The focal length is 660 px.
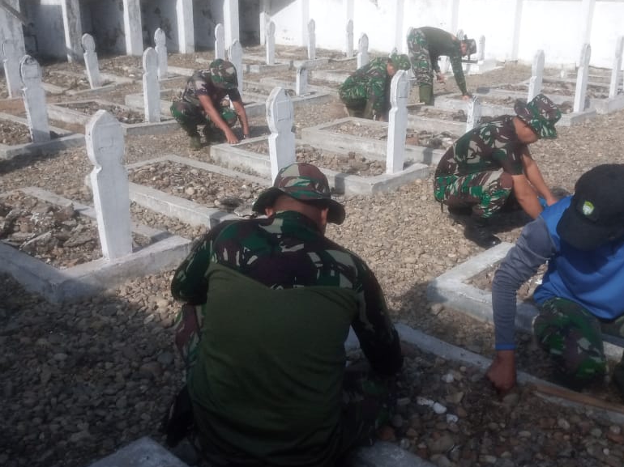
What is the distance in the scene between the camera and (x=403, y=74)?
6917mm

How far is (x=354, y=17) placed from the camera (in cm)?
2065

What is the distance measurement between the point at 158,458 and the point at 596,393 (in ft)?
6.54

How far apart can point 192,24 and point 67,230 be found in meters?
16.9

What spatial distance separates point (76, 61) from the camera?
18.0 meters

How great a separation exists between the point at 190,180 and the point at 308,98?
4.91m

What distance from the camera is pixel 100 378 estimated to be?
137 inches

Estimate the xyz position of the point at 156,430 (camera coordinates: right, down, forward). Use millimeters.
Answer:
(-706, 893, 3054)

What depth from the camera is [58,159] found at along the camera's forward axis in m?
8.13

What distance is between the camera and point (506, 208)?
209 inches

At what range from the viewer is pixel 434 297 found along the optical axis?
4.10 m

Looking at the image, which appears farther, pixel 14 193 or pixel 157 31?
pixel 157 31

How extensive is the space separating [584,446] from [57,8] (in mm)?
18715

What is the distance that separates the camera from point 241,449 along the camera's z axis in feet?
7.48

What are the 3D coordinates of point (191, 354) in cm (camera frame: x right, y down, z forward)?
(-49, 49, 271)

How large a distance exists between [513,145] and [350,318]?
9.89 ft

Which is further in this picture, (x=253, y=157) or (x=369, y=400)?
(x=253, y=157)

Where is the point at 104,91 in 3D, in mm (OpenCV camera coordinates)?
(-3930, -2706, 12627)

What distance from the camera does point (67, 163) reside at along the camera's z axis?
26.1 ft

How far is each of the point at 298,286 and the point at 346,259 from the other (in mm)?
255

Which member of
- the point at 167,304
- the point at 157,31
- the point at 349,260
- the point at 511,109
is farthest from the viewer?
the point at 157,31

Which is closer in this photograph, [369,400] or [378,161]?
[369,400]

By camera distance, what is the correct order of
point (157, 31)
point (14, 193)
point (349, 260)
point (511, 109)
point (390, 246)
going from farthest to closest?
point (157, 31) > point (511, 109) > point (14, 193) > point (390, 246) > point (349, 260)
